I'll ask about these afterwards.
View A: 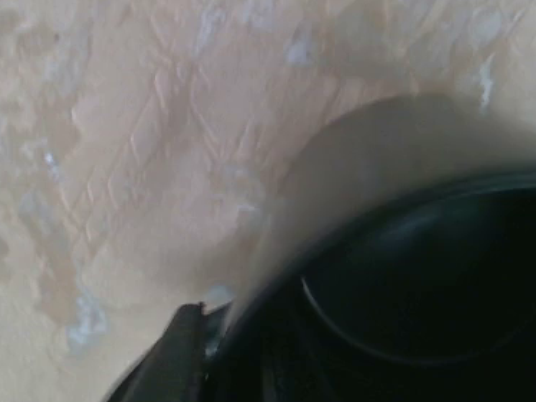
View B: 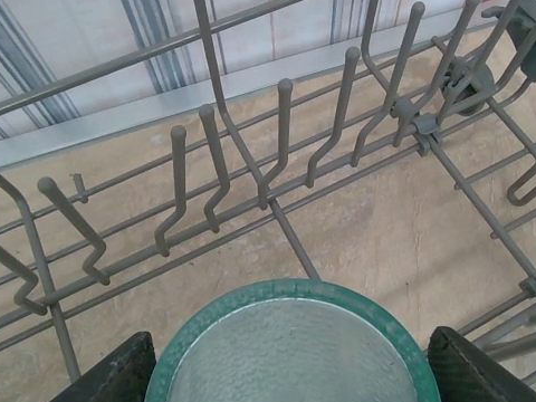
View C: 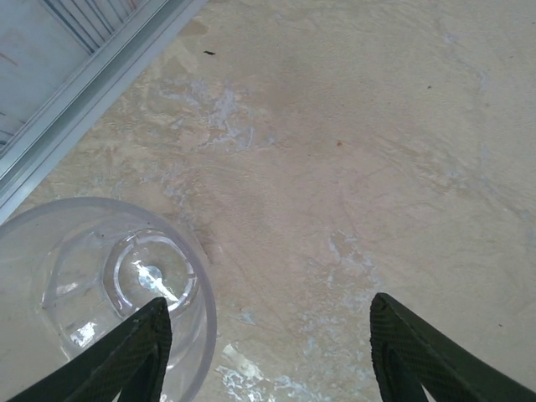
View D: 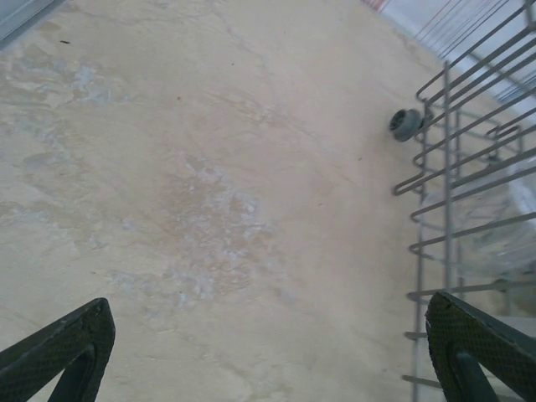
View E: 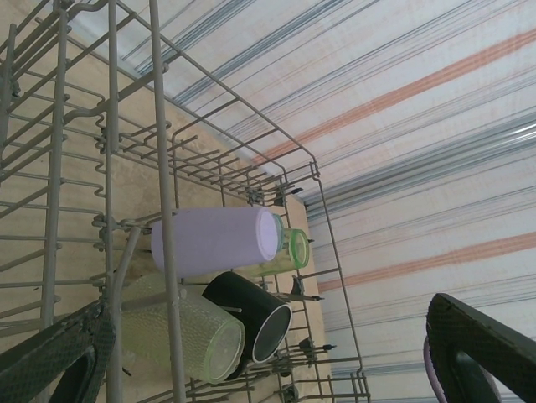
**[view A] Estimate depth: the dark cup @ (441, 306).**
163 mm

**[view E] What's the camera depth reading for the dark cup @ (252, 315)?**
381 mm

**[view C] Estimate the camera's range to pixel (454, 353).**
62 mm

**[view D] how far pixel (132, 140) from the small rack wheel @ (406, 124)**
262 mm

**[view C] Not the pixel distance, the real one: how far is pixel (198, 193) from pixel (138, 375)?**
126 mm

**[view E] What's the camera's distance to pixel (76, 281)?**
338 mm

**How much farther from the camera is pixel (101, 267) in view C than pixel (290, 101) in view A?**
32 mm

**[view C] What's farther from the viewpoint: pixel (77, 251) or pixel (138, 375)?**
pixel (77, 251)

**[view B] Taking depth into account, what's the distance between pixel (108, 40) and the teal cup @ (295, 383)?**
258 mm

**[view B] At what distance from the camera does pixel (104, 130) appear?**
304 mm

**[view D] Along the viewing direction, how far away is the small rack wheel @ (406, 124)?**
332 mm

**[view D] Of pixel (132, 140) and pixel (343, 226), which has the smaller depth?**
pixel (132, 140)

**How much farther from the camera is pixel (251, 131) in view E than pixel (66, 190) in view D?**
509 mm

